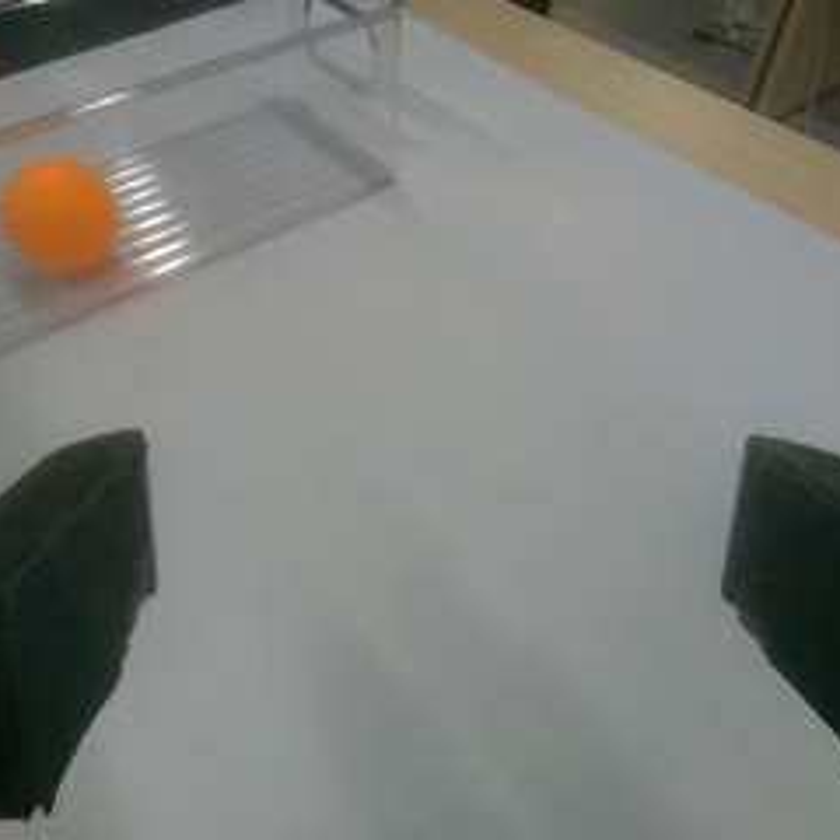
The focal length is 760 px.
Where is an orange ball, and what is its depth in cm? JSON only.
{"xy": [57, 211], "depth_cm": 24.7}
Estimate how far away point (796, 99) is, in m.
1.586
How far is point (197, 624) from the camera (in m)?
0.200
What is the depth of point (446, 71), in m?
0.389
